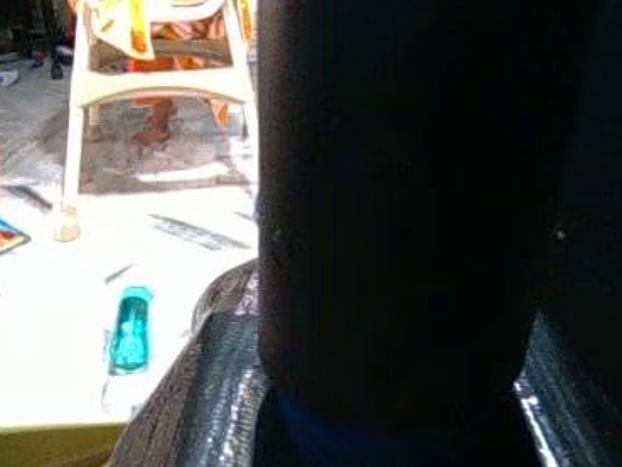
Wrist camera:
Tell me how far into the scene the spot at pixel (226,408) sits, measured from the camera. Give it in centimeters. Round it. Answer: 6 centimeters
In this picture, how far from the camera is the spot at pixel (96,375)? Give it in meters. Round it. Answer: 1.16 meters
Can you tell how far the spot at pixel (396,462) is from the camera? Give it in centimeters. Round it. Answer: 6 centimeters
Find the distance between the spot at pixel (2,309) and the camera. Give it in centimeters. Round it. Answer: 131 centimeters
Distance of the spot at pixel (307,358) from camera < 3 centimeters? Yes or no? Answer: no
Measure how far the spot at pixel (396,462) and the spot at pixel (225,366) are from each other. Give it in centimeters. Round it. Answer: 2 centimeters
